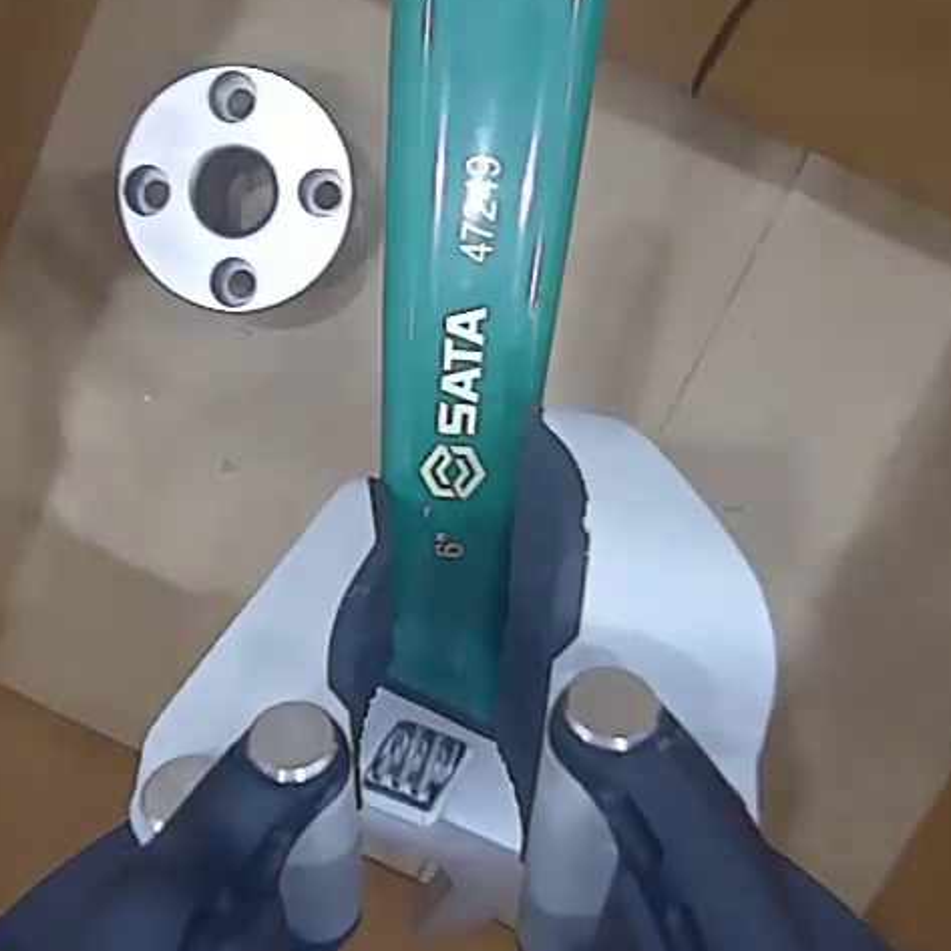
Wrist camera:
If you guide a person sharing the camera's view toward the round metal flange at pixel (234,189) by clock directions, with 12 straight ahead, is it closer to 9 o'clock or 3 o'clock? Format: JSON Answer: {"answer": "9 o'clock"}
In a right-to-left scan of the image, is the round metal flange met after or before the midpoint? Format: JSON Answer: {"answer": "after"}
